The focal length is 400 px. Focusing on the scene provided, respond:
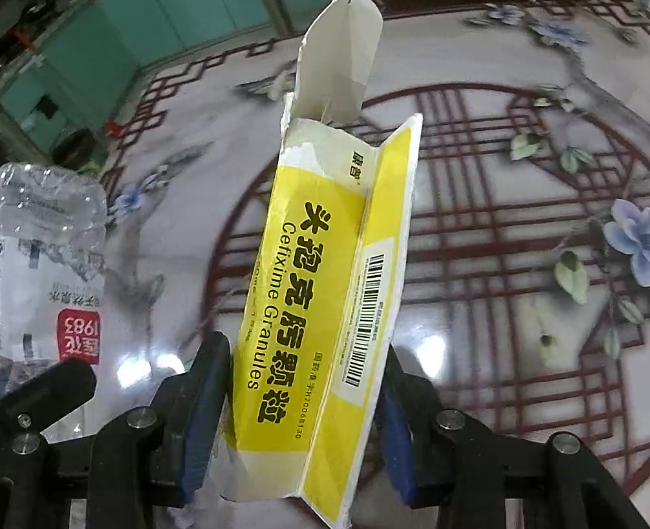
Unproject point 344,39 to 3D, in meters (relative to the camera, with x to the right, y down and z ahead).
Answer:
(0.007, -0.065, 0.103)

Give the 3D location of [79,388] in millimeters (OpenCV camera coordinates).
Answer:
(-95, 50, 130)

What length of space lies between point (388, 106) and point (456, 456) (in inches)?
15.25

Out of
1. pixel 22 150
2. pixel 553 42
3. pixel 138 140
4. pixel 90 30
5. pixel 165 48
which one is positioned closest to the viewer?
pixel 553 42

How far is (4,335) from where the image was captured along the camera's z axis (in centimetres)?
12.3

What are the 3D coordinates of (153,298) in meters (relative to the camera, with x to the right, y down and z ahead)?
(-0.158, 0.033, 0.345)

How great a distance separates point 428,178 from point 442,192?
0.065ft

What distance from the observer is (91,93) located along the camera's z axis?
196.7 cm

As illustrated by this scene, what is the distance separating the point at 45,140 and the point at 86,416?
1.98 m

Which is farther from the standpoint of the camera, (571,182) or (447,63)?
(447,63)

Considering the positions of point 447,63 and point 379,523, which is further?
point 447,63

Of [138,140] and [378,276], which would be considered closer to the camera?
[378,276]

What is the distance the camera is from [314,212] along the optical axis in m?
0.11

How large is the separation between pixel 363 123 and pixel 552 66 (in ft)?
0.80

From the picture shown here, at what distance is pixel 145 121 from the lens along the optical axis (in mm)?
526

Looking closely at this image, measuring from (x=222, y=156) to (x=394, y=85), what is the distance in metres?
0.21

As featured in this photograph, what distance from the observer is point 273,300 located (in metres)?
0.11

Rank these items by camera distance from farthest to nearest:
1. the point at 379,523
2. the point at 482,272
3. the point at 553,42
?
1. the point at 553,42
2. the point at 482,272
3. the point at 379,523

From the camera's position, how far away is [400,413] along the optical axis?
0.286ft

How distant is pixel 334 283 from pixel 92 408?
30.8cm

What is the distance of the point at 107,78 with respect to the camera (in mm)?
2101

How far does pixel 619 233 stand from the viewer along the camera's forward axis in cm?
25.6

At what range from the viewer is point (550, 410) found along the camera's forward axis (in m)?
0.21
